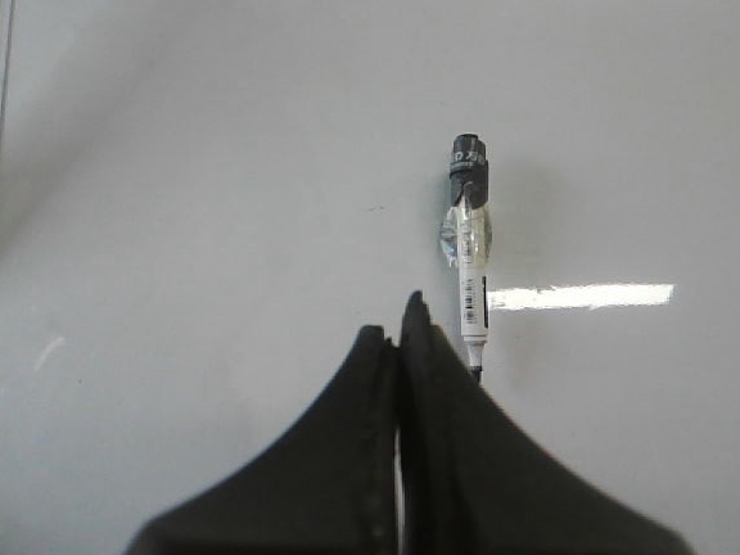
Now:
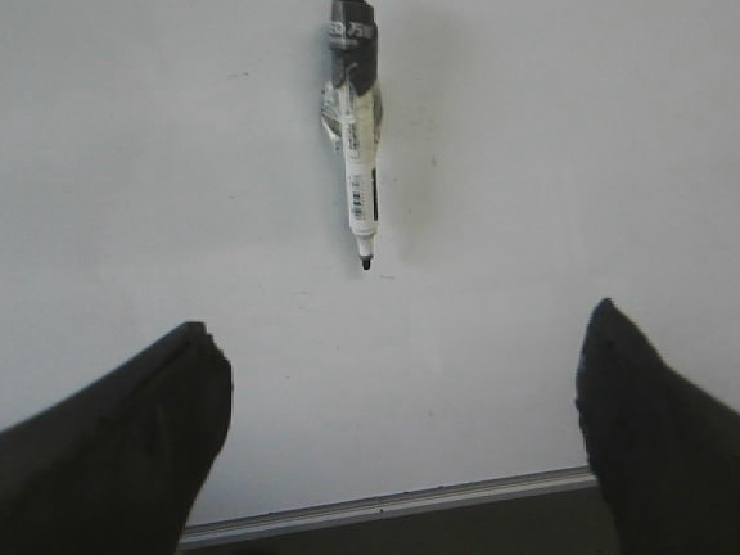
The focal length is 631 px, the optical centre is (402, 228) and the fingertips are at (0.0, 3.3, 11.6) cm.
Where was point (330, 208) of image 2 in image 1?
[444, 328]
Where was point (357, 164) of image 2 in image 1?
[470, 269]
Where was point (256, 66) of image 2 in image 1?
[390, 202]
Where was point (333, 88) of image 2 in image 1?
[451, 207]
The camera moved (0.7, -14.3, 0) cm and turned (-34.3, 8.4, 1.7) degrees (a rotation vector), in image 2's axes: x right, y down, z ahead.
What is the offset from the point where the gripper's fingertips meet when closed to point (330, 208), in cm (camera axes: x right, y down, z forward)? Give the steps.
In image 1: (444, 328)
Lens distortion: small
With the camera's turn undone = (444, 328) rotated by (34.3, -8.4, -1.7) degrees = (345, -71)
Disparity in y = -71 - 208 = -279 px
Pixels from centre = -71 - 228 = -299 px
Depth = (focal length × move down - pixels from centre × move ahead) / disparity = (631 × (-14.3) - (-299) × 0) / (-279) = (-9023.3 - 0) / (-279) = -9023.3 / (-279) = 32.3 cm
Right of the camera = (x - centre x) × depth / focal length = (330 - 402) × 32.3 / 631 = -3.7 cm
Down from the camera = (y - centre y) × depth / focal length = (208 - 228) × 32.3 / 631 = -1.0 cm
Offset = (right, down, depth) - fingertips = (-3.7, -1.0, 32.3) - (0.0, 3.3, 11.6) = (-3.7, -4.3, 20.7) cm
Between the fingers? no
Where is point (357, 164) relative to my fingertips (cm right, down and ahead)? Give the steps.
In image 1: (470, 269)
Lens distortion: small
With the camera's turn undone = (470, 269) rotated by (34.3, -8.4, -1.7) degrees = (373, -146)
Disparity in y = -146 - 164 = -310 px
Pixels from centre = -146 - 228 = -374 px
Depth = (focal length × move down - pixels from centre × move ahead) / disparity = (631 × (-14.3) - (-374) × 0) / (-310) = (-9023.3 - 0) / (-310) = -9023.3 / (-310) = 29.1 cm
Right of the camera = (x - centre x) × depth / focal length = (357 - 402) × 29.1 / 631 = -2.1 cm
Down from the camera = (y - centre y) × depth / focal length = (164 - 228) × 29.1 / 631 = -3.0 cm
Offset = (right, down, depth) - fingertips = (-2.1, -3.0, 29.1) - (0.0, 3.3, 11.6) = (-2.1, -6.3, 17.5) cm
Between the fingers? no
